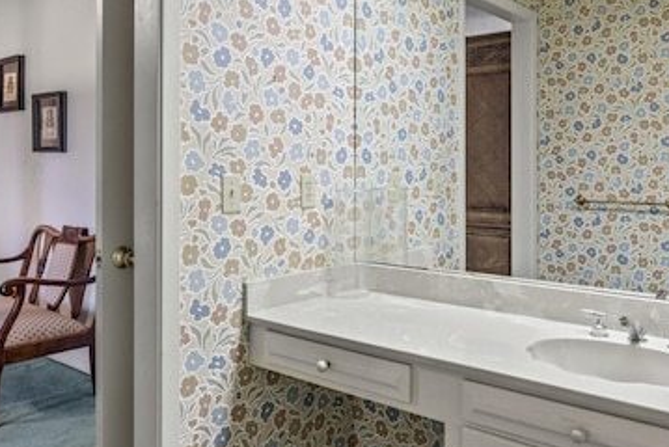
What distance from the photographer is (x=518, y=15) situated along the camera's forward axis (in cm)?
173

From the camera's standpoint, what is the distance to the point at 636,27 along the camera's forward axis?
5.05 ft

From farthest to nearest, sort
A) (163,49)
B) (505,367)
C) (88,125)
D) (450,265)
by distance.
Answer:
(88,125), (450,265), (163,49), (505,367)

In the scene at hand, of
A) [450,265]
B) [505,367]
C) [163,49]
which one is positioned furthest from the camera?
[450,265]

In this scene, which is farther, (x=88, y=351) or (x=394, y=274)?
(x=88, y=351)

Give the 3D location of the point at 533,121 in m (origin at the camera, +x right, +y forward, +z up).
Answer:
(0.61, 1.75, 0.31)

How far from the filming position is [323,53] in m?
2.01

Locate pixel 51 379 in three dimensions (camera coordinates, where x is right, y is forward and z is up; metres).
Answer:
(-1.58, 3.66, -0.86)

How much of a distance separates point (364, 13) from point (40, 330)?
7.53 ft

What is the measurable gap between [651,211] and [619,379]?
454mm

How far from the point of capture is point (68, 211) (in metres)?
3.77

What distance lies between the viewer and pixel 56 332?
3212 mm

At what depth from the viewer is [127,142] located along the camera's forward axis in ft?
5.99

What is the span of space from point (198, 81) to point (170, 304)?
2.02ft

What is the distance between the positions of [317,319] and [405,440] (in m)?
0.69

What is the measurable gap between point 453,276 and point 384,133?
1.88 feet

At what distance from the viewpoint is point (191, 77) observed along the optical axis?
166 cm

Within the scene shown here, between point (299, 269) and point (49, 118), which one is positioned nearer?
point (299, 269)

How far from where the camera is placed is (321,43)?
2.00 meters

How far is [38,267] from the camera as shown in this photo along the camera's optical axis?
3.75 m

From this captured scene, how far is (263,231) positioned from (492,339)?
0.77m

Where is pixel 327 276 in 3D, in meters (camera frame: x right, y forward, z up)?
(-0.02, 2.12, -0.18)
